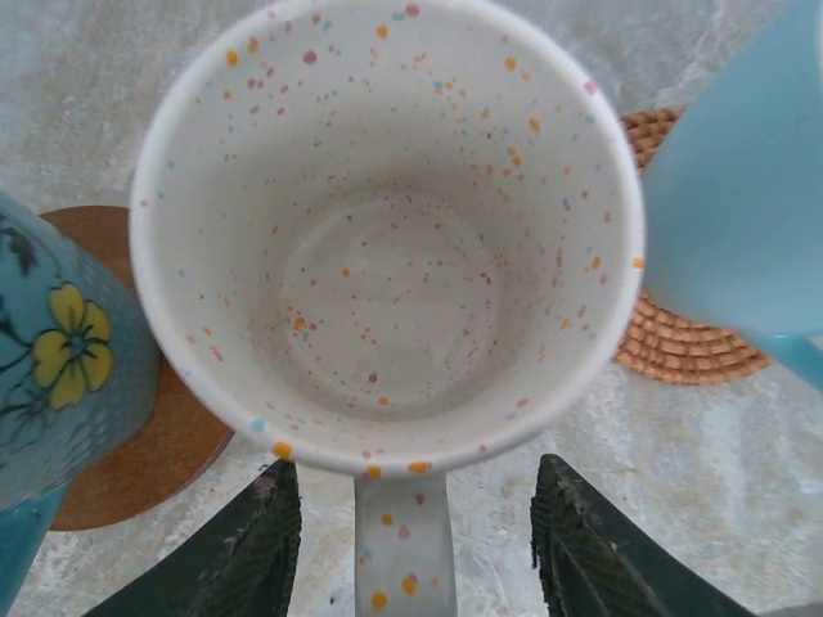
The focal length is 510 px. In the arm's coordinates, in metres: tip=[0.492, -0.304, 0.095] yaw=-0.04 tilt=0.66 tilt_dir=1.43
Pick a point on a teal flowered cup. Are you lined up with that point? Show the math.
Teal flowered cup: pixel (52, 373)
Going straight down, the gripper lands at: (417, 484)
Offset right in the image ≈ -0.068 m
Offset up in the image ≈ 0.020 m
Image right, in the arm's axes = (cos(yaw), sin(yaw)) = (cos(-0.04), sin(-0.04)) = (0.999, -0.040)
Image up, in the arm's axes = (-sin(yaw), cos(yaw)) = (0.040, 0.999)
Move = offset right × image right + offset up × image up = -0.068 × (0.999, -0.040) + 0.020 × (0.040, 0.999) = (-0.067, 0.023) m
Target = tip + move = (0.492, -0.304) + (-0.067, 0.023) = (0.425, -0.281) m
Length of the move = √((-0.067)² + 0.023²) = 0.071 m
Lined up (within 0.02 m)? 0.071 ≥ 0.02, so no
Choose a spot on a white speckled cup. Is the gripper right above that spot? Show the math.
White speckled cup: pixel (387, 246)
Going straight down, the gripper lands at: (417, 484)
Offset right in the image ≈ -0.005 m
Offset up in the image ≈ 0.066 m
Image right, in the arm's axes = (cos(yaw), sin(yaw)) = (cos(-0.04), sin(-0.04)) = (0.999, -0.040)
Image up, in the arm's axes = (-sin(yaw), cos(yaw)) = (0.040, 0.999)
Move = offset right × image right + offset up × image up = -0.005 × (0.999, -0.040) + 0.066 × (0.040, 0.999) = (-0.002, 0.066) m
Target = tip + move = (0.492, -0.304) + (-0.002, 0.066) = (0.490, -0.238) m
Length of the move = √((-0.002)² + 0.066²) = 0.066 m
Lined up (within 0.02 m)? 0.066 ≥ 0.02, so no
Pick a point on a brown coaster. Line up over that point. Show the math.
Brown coaster: pixel (143, 464)
Going straight down, the gripper lands at: (417, 484)
Offset right in the image ≈ -0.084 m
Offset up in the image ≈ -0.004 m
Image right, in the arm's axes = (cos(yaw), sin(yaw)) = (cos(-0.04), sin(-0.04)) = (0.999, -0.040)
Image up, in the arm's axes = (-sin(yaw), cos(yaw)) = (0.040, 0.999)
Move = offset right × image right + offset up × image up = -0.084 × (0.999, -0.040) + (-0.004) × (0.040, 0.999) = (-0.084, -0.001) m
Target = tip + move = (0.492, -0.304) + (-0.084, -0.001) = (0.408, -0.305) m
Length of the move = √((-0.084)² + (-0.001)²) = 0.084 m
Already lined up (within 0.02 m)? 0.084 ≥ 0.02, so no
